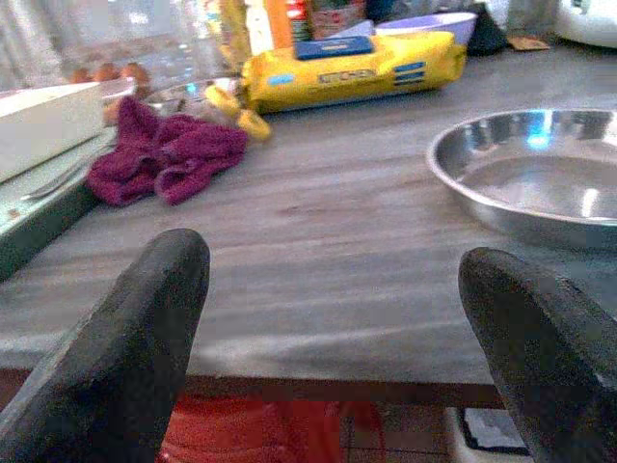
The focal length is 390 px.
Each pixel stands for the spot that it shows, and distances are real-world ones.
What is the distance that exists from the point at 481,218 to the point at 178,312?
16.6 centimetres

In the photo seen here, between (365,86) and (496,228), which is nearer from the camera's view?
(496,228)

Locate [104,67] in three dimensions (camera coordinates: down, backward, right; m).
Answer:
(-0.268, -0.634, -0.338)

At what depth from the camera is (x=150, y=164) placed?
12.24 inches

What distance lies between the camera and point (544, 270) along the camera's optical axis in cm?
7.5

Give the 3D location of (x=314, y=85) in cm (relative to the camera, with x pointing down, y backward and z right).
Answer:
(-15.1, -40.5, 0.3)

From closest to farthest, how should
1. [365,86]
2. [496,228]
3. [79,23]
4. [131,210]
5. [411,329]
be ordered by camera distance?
[411,329], [496,228], [131,210], [365,86], [79,23]

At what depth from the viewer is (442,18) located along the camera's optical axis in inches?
22.37

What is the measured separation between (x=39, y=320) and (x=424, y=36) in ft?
1.377

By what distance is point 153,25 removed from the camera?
68.6 cm

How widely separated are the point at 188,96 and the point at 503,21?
0.487m

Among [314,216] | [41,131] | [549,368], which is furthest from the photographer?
[41,131]

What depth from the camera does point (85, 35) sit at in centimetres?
72.4

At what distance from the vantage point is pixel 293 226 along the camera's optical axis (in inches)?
9.26

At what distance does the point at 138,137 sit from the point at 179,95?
23.1cm

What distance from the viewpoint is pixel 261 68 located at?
415mm

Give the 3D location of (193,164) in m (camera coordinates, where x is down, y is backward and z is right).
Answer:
(-0.051, -0.300, -0.091)

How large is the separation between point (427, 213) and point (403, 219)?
0.015 meters

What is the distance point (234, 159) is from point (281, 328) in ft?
0.662

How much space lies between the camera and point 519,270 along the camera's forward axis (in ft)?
0.253

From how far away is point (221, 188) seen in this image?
29.6cm

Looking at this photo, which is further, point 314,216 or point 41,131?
point 41,131

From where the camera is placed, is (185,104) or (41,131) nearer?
(41,131)
